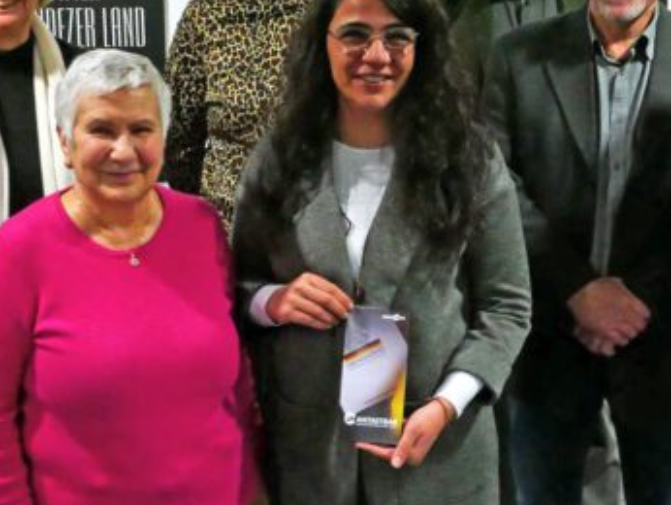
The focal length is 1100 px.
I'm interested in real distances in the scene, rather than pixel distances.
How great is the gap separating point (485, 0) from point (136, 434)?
4.66ft

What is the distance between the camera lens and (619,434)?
84.1 inches

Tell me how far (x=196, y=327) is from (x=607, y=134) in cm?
89

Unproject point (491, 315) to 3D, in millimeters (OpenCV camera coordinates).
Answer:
(245, 98, 1745)

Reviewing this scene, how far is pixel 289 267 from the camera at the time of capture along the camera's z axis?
169cm

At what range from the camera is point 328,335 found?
1681mm

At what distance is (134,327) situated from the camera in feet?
5.02

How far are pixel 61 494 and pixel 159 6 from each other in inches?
114

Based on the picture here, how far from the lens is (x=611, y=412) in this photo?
2.13m

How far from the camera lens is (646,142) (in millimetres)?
1990

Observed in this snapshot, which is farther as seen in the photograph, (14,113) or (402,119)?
(14,113)

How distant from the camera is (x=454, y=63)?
169 centimetres

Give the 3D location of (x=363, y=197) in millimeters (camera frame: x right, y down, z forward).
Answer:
(43, -86, 1707)

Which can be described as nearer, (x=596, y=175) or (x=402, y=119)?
(x=402, y=119)

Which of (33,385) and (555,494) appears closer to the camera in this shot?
(33,385)

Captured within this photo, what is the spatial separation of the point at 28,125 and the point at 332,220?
0.83m

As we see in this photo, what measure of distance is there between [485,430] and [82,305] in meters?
0.68

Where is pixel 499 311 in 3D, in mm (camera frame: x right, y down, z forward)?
(259, 92, 1751)

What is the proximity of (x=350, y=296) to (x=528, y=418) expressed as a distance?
0.68 meters

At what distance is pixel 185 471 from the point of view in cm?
160

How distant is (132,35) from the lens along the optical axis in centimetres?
420
